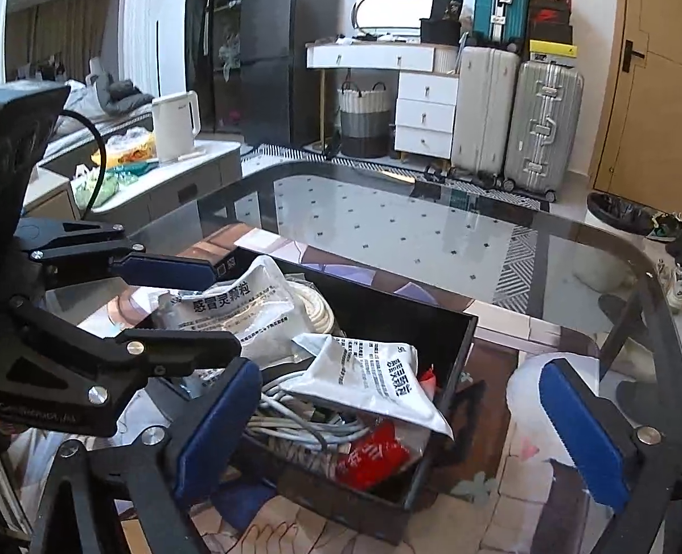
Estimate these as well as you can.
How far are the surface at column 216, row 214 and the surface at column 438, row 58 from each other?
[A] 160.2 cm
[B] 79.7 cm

A

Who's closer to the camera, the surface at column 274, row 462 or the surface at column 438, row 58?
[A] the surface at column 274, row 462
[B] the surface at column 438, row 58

A

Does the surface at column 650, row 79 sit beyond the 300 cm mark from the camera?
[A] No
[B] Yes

A

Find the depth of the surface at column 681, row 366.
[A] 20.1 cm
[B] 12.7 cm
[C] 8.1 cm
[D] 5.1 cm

A

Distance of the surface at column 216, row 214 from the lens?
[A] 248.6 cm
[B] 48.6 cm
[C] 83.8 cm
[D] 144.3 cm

B

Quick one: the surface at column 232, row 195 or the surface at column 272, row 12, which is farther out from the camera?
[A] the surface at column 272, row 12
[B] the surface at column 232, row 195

A

